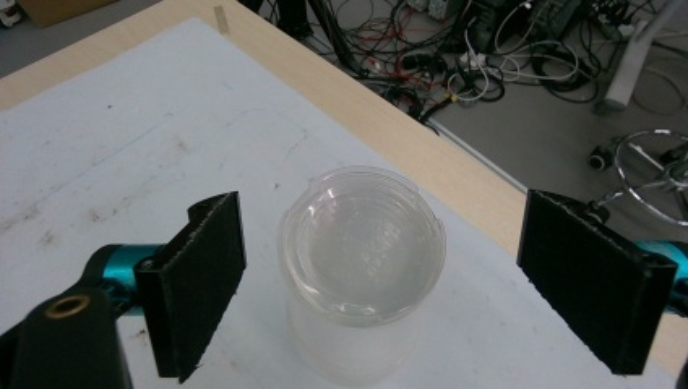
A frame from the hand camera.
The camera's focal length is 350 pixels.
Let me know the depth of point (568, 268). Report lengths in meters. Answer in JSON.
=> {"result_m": 0.082}
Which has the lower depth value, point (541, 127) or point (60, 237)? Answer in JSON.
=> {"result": "point (60, 237)"}
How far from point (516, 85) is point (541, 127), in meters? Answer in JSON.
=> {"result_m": 0.198}
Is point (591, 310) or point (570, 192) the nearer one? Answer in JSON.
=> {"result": "point (591, 310)"}
